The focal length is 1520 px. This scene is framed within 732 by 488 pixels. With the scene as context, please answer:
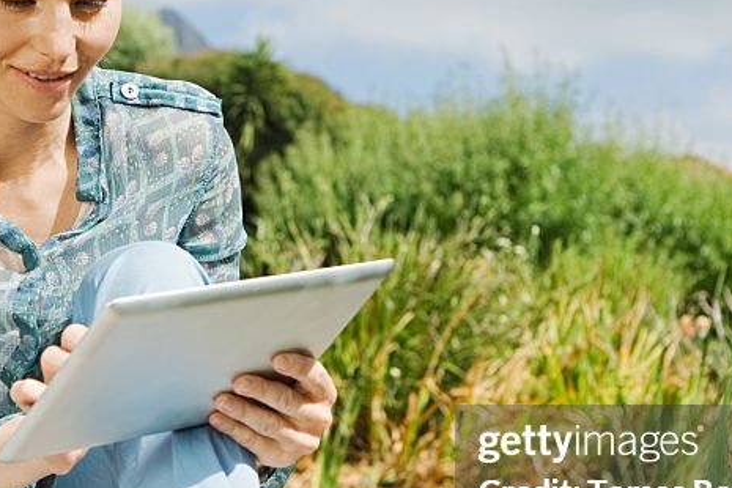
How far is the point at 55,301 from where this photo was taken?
1.80m

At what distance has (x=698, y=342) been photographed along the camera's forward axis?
18.7 feet

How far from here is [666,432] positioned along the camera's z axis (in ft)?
15.8

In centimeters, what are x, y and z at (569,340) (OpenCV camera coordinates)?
(69, 33, 518)

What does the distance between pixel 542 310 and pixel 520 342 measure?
0.24 metres

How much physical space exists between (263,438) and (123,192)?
49 cm

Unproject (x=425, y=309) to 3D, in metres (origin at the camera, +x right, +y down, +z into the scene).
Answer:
(0.22, 0.24, 5.61)

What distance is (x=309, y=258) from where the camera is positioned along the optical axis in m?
6.00

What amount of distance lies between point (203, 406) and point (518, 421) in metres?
3.78

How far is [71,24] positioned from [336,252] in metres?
5.50

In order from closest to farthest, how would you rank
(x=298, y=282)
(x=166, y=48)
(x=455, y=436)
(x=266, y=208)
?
(x=298, y=282) → (x=455, y=436) → (x=266, y=208) → (x=166, y=48)

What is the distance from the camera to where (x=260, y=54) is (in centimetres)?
1459

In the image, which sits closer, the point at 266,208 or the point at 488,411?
the point at 488,411

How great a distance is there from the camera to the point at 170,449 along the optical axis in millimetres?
1485

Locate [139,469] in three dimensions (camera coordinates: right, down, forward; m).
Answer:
(-0.22, 0.22, 1.49)

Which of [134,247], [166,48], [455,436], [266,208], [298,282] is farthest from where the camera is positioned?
[166,48]

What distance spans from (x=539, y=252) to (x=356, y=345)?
11.5ft

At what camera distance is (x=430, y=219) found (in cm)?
812

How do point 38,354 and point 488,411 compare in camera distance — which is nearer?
point 38,354

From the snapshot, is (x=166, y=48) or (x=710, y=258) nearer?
(x=710, y=258)

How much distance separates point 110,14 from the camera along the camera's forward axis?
67.5 inches

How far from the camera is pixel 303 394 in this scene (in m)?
1.50

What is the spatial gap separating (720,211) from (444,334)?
517 cm
